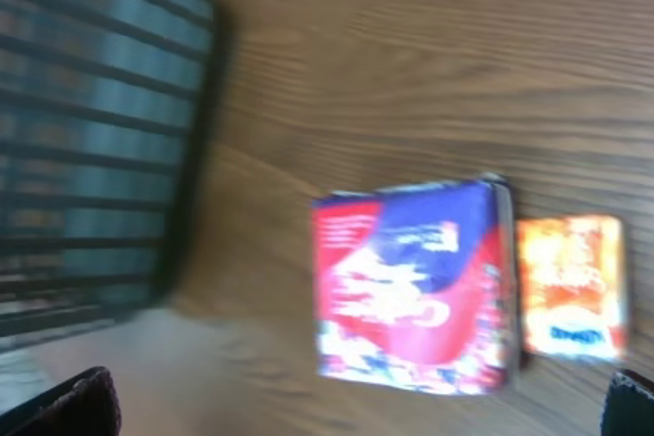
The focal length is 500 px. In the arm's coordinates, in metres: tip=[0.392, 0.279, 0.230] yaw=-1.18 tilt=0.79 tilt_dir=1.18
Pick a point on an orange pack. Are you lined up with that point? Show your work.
Orange pack: pixel (572, 274)
Spot straight below the gripper: (590, 311)
Offset right in the picture ≈ -0.009 m
Offset up in the picture ≈ 0.019 m
Picture right, in the arm's axes = (cos(yaw), sin(yaw)) = (cos(-1.18), sin(-1.18)) = (0.381, -0.925)
Picture up, in the arm's axes = (-sin(yaw), cos(yaw)) = (0.925, 0.381)
Move = offset right × picture right + offset up × picture up = -0.009 × (0.381, -0.925) + 0.019 × (0.925, 0.381) = (0.014, 0.016) m
Goal = tip + move = (0.392, 0.279) + (0.014, 0.016) = (0.406, 0.295) m
Length of the move = √(0.014² + 0.016²) = 0.021 m
Lined up (within 0.02 m)? 0.021 ≥ 0.02, so no
